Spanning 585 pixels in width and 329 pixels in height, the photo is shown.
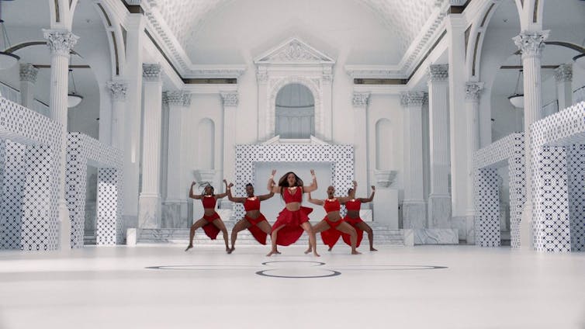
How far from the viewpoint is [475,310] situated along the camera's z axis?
334 cm

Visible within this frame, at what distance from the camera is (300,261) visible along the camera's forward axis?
8.58 metres

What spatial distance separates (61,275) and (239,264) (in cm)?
231

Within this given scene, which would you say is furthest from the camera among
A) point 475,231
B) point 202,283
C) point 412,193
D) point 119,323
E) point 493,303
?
point 412,193

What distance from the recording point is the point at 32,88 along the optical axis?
2384 centimetres

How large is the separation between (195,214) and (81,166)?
1038 centimetres

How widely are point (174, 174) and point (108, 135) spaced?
693cm

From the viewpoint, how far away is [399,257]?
33.2 ft

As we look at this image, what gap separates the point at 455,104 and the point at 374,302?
15.8m

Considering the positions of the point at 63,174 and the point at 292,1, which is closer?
the point at 63,174

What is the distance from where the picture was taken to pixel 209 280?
533 cm

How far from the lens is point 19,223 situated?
49.3 ft

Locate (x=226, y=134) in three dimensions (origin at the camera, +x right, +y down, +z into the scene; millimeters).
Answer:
(-2771, -1262, 25844)

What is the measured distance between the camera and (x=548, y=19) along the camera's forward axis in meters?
20.1

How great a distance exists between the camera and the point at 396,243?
18.3 metres

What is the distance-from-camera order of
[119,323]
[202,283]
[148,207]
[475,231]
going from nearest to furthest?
[119,323], [202,283], [475,231], [148,207]

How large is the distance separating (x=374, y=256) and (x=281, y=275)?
4617mm

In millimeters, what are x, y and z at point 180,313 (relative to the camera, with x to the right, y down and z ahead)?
(-595, 793, 3248)

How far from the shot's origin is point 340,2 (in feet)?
86.2

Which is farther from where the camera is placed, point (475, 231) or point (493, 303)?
point (475, 231)

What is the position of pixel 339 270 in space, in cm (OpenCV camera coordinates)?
(52, 116, 671)

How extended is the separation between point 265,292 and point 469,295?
140 cm

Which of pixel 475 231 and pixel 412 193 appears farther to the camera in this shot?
pixel 412 193
